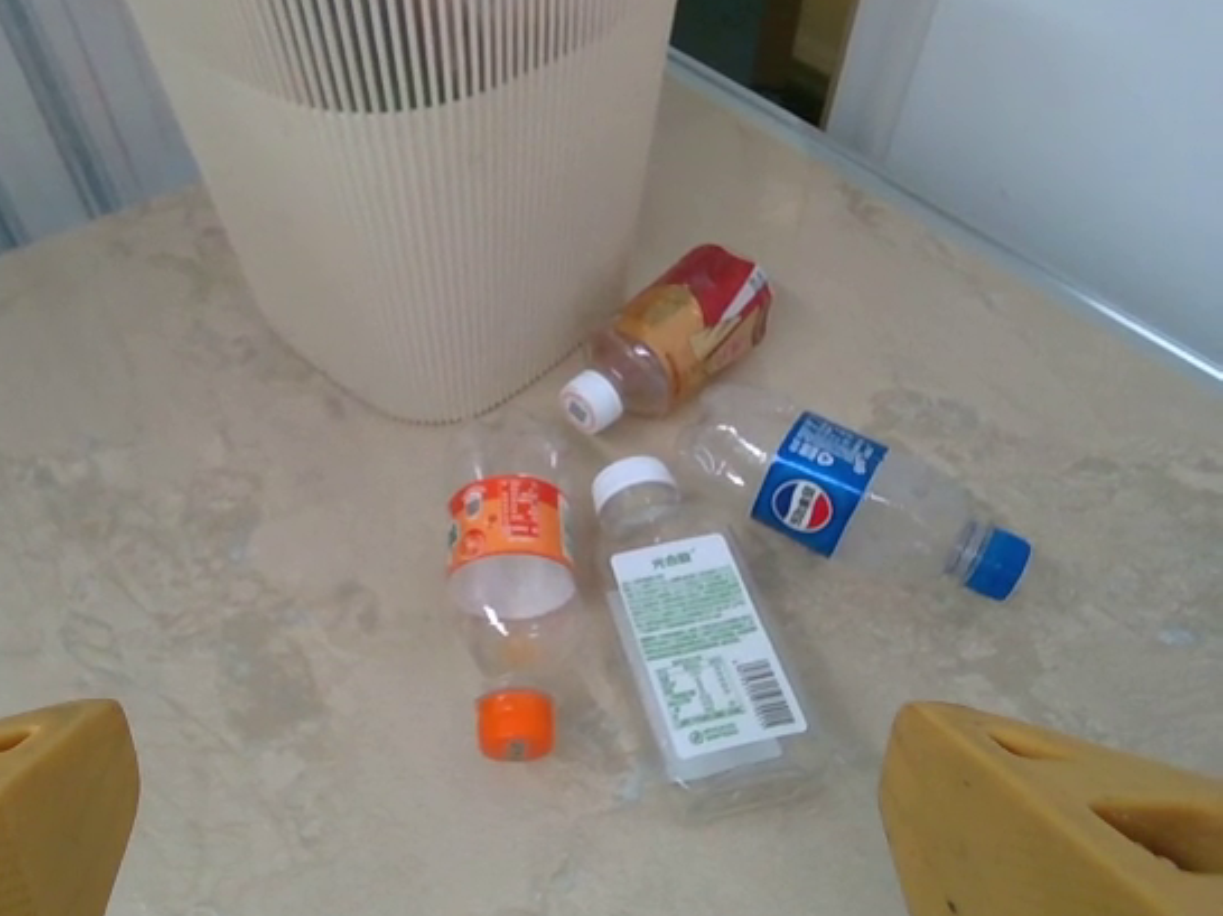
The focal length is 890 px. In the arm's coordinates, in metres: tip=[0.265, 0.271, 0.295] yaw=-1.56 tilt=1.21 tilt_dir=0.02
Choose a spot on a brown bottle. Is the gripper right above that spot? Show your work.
Brown bottle: at (686, 330)
Spot straight below the gripper: below the picture
Gap right in the picture: about 0.087 m
Gap up in the picture: about 0.312 m
Picture right, in the arm's axes = (cos(yaw), sin(yaw)) = (cos(-1.56), sin(-1.56)) = (0.011, -1.000)
Picture up, in the arm's axes = (-sin(yaw), cos(yaw)) = (1.000, 0.011)
Move = gap right * picture right + gap up * picture up = 0.087 * (0.011, -1.000) + 0.312 * (1.000, 0.011) = (0.313, -0.084) m
New position = tip + move = (0.265, 0.271) + (0.313, -0.084) = (0.578, 0.187) m
Distance to move = sqrt(0.313^2 + (-0.084)^2) = 0.324 m
Lined up (within 0.02 m)? 0.324 >= 0.02, so no
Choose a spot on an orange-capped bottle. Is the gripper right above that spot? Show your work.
Orange-capped bottle: at (511, 565)
Spot straight below the gripper: below the picture
Gap right in the picture: about -0.004 m
Gap up in the picture: about 0.170 m
Picture right, in the arm's axes = (cos(yaw), sin(yaw)) = (cos(-1.56), sin(-1.56)) = (0.011, -1.000)
Picture up, in the arm's axes = (-sin(yaw), cos(yaw)) = (1.000, 0.011)
Move = gap right * picture right + gap up * picture up = -0.004 * (0.011, -1.000) + 0.170 * (1.000, 0.011) = (0.170, 0.006) m
New position = tip + move = (0.265, 0.271) + (0.170, 0.006) = (0.435, 0.277) m
Distance to move = sqrt(0.170^2 + 0.006^2) = 0.170 m
Lined up (within 0.02 m)? 0.170 >= 0.02, so no
